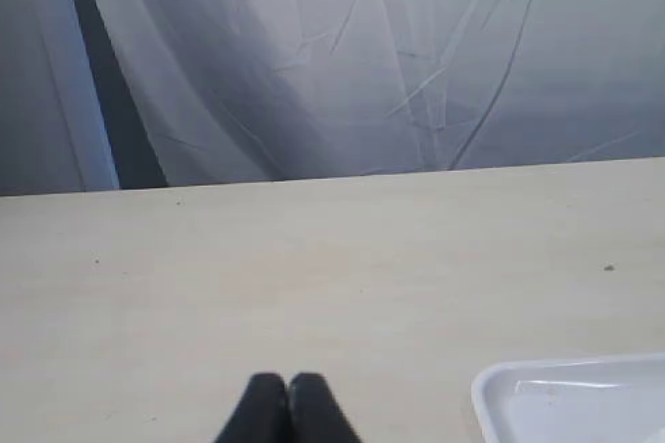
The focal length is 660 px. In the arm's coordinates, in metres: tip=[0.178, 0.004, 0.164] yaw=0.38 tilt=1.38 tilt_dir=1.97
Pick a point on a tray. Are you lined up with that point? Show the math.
Tray: pixel (501, 436)
Where the gripper would land if lowered straight down: below the picture
Error right in the picture ≈ 0.099 m
Error up in the picture ≈ 0.159 m
Picture right, in the arm's axes = (cos(yaw), sin(yaw)) = (cos(0.38), sin(0.38)) = (0.929, 0.371)
Picture up, in the arm's axes = (-sin(yaw), cos(yaw)) = (-0.371, 0.929)
Move = error right × picture right + error up × picture up = 0.099 × (0.929, 0.371) + 0.159 × (-0.371, 0.929) = (0.033, 0.184) m
Target = tip + move = (0.178, 0.004) + (0.033, 0.184) = (0.211, 0.188) m
Distance to move = √(0.033² + 0.184²) = 0.187 m
Lined up (within 0.02 m)? 0.187 ≥ 0.02, so no
